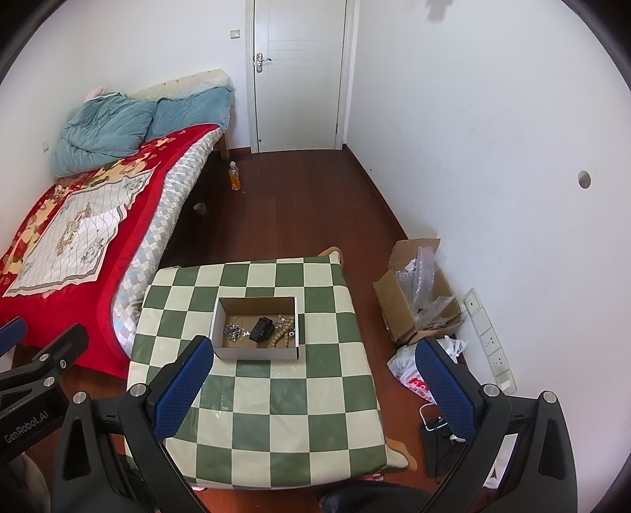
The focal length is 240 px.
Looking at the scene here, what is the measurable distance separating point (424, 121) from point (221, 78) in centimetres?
171.0

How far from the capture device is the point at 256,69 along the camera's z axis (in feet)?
5.06

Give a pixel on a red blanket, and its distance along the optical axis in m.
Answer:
(135, 235), 0.674 m

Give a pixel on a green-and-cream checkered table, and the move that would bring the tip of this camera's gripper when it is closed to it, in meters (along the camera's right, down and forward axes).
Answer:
[276,402], offset (-0.076, 0.232, 0.300)

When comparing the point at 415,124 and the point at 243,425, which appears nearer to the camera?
the point at 243,425

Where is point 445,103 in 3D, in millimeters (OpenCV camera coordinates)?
(566, -706, 752)

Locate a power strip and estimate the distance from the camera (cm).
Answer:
(488, 339), 69.7 cm

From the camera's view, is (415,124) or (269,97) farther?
(269,97)

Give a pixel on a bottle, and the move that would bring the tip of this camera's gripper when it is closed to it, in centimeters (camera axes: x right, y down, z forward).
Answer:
(234, 176), offset (-58.6, -71.7, 152.0)

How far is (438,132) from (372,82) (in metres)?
0.93

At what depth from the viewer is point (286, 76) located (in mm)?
1648

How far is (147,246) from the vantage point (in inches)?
27.03

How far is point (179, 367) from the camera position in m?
0.08

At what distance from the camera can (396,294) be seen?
0.94 m

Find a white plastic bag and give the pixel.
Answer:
(414, 374)

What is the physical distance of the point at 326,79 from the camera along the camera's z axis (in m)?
1.71

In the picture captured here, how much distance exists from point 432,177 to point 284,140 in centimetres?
167.7

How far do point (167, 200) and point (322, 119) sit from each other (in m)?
1.78

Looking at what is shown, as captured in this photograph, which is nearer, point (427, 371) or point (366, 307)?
point (427, 371)

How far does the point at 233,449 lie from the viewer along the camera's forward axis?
1.162 ft

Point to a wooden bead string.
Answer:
(283,332)

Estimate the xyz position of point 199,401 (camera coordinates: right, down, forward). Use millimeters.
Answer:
(-239, 277, 412)

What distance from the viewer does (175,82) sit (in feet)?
4.63
